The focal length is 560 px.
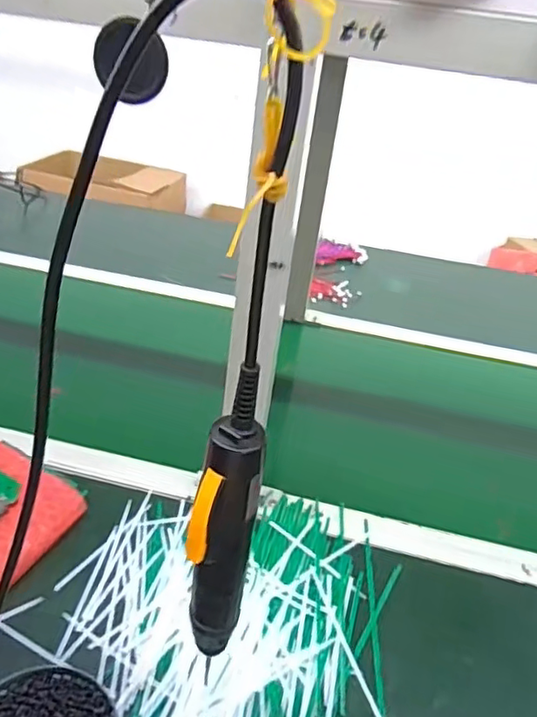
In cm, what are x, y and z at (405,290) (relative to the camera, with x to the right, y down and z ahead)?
(27.4, -13.7, 112.4)

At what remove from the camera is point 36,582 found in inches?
20.41

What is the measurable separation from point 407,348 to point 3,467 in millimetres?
708

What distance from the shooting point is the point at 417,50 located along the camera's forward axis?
1.301 ft

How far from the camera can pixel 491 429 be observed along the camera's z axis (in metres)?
1.021

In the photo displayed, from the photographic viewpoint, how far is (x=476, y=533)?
1049 millimetres

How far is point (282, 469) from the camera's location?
111.1 centimetres

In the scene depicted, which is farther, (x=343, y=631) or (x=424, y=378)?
(x=424, y=378)

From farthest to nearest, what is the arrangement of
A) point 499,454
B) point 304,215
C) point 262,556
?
point 499,454 > point 304,215 > point 262,556

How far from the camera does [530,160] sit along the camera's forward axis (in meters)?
2.496

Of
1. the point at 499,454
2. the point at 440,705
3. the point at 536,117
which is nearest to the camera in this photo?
the point at 440,705

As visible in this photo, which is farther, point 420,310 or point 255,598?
point 420,310

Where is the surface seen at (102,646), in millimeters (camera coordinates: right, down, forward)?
(-136, 234, 476)

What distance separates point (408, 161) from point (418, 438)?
1.882 metres

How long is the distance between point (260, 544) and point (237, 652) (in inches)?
4.35

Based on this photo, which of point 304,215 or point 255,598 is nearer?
point 255,598

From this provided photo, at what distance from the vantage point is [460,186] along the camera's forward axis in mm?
2602

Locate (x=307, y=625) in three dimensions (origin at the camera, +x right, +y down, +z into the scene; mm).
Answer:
(33, 230, 506)

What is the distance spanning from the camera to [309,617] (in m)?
0.511

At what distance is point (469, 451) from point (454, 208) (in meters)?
1.906

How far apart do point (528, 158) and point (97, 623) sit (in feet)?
8.675

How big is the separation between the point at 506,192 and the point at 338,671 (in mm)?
2551

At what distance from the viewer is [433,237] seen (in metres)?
2.689
